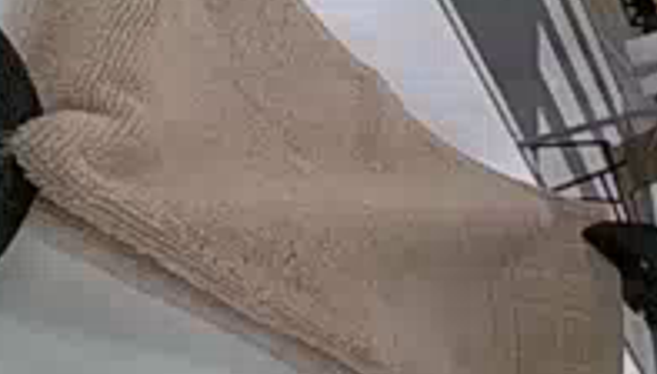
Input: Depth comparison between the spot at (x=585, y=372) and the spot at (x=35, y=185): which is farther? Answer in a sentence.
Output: The spot at (x=585, y=372) is the farther one.
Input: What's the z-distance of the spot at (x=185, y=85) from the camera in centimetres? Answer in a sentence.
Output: The spot at (x=185, y=85) sits about 27.8cm away.
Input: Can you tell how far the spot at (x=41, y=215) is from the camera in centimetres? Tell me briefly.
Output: Looks like 22.5cm.
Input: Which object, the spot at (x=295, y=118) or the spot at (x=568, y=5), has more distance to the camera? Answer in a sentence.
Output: It's the spot at (x=568, y=5).
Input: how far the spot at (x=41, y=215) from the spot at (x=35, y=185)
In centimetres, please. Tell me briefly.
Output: Straight line: 1.2cm.
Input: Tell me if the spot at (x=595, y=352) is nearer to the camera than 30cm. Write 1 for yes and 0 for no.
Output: 0
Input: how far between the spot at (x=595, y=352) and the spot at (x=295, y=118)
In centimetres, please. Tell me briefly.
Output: 24.2cm
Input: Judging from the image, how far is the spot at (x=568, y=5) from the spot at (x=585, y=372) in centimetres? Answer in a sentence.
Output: That's roughly 610.5cm.
